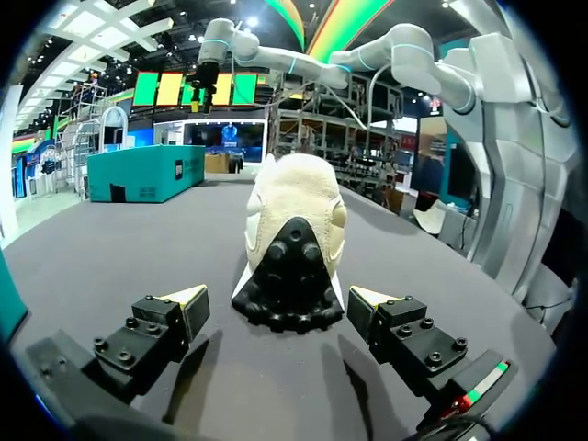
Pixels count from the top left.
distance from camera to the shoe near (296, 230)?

Maybe 10.9 centimeters.

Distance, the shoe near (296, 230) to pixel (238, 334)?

I'd say 8.8 centimeters.

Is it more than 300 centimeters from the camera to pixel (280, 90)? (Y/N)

N

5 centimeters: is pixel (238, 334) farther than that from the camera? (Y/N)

Y

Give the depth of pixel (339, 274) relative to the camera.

Maybe 20.7 centimeters.

